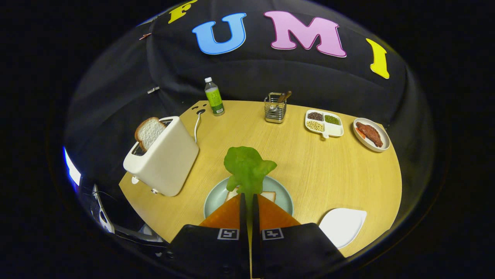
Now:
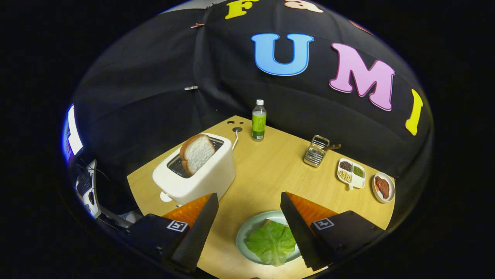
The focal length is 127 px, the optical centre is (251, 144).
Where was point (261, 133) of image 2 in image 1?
[219, 107]
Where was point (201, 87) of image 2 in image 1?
[162, 86]
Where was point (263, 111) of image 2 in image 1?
[214, 86]
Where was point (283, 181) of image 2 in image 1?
[247, 143]
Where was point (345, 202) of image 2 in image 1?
[324, 153]
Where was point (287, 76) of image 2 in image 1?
[231, 52]
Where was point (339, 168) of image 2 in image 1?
[307, 119]
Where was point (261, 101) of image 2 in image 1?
[209, 78]
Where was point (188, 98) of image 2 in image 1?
[153, 100]
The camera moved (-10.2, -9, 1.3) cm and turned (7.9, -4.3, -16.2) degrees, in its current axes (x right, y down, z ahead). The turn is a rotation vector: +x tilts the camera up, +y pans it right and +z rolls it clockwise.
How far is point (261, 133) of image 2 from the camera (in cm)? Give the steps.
In image 1: (219, 107)
Lens distortion: too large to triangulate
Estimated depth ≈ 58.8 cm
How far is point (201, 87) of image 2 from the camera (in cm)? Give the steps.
In image 1: (162, 86)
Lens distortion: too large to triangulate
Estimated depth ≈ 81.8 cm
